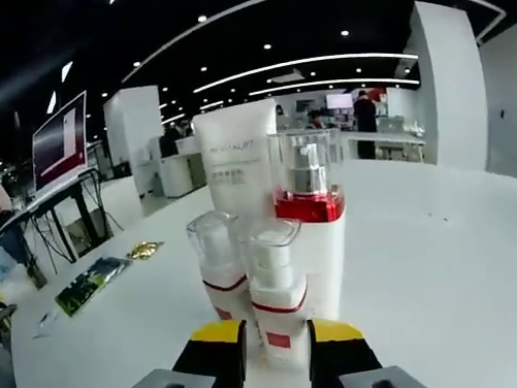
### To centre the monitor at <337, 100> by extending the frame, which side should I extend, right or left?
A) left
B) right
B

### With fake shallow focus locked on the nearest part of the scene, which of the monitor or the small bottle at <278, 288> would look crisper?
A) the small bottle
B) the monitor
A

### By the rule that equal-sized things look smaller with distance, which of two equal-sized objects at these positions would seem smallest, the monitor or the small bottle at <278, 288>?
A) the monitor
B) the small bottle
A

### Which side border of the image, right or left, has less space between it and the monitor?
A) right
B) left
A

